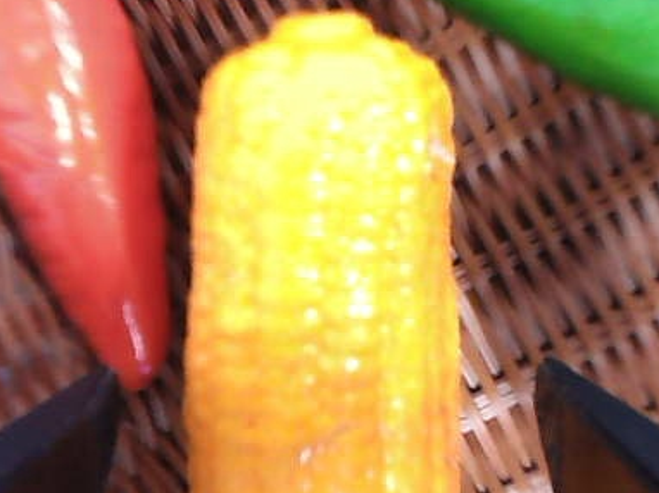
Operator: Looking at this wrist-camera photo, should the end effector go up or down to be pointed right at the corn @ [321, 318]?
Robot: Up
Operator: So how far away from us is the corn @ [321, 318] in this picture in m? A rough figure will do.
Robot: Approx. 0.12 m
